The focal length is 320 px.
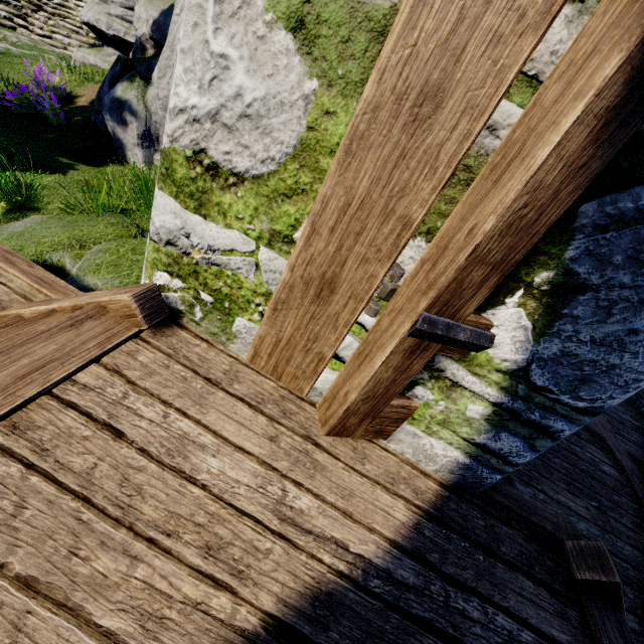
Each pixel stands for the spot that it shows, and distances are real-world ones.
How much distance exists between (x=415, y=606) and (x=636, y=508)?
3830 millimetres

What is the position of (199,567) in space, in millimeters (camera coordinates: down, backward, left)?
(834, -1096, 416)

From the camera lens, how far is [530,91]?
1005mm

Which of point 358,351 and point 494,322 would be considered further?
point 358,351

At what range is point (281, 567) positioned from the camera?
47.0 inches

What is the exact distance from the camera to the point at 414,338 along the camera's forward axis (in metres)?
1.32

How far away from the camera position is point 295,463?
153 cm

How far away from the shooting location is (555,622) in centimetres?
150

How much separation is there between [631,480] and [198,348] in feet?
16.7

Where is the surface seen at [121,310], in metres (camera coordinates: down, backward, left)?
(-0.06, -1.65, 1.03)

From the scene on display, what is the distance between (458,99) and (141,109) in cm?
701

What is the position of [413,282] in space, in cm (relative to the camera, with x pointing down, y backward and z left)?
(-16, -130, -37)

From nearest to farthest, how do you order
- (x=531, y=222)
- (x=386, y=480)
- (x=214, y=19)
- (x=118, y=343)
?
1. (x=531, y=222)
2. (x=214, y=19)
3. (x=118, y=343)
4. (x=386, y=480)

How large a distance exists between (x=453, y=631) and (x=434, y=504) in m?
0.50

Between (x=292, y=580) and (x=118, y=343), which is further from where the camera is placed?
(x=118, y=343)

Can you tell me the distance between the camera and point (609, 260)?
45.1 inches

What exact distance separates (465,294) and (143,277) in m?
1.75

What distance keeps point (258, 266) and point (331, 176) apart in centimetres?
55

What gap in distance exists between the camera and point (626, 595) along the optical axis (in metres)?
2.52

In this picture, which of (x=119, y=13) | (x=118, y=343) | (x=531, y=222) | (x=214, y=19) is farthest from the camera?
(x=119, y=13)

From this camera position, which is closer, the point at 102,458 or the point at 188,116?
the point at 102,458

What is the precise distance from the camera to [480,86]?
1.02 metres

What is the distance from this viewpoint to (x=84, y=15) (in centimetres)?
873
